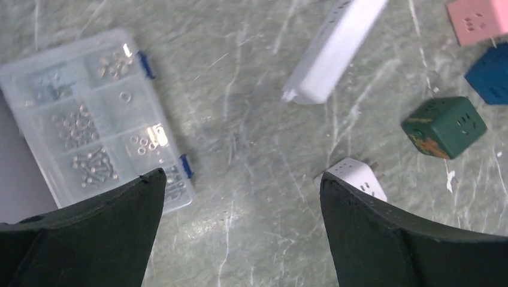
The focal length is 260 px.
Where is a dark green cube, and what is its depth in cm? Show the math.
Pixel: (443, 127)
Edge pixels: (424, 102), (464, 150)
Size in the image = sqrt((464 - 424)**2 + (150 - 102)**2) = 62 px
Actual size ~ 7.7 cm
Distance from the camera = focal length * actual size / size in the image = 260 * 7.7 / 62 = 32.3 cm
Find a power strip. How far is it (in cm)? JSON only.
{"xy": [335, 43], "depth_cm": 25.1}
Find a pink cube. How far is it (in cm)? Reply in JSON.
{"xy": [478, 16], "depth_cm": 31.0}
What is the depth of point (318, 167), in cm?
34.7
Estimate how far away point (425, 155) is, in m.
0.362
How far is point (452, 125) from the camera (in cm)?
29.8
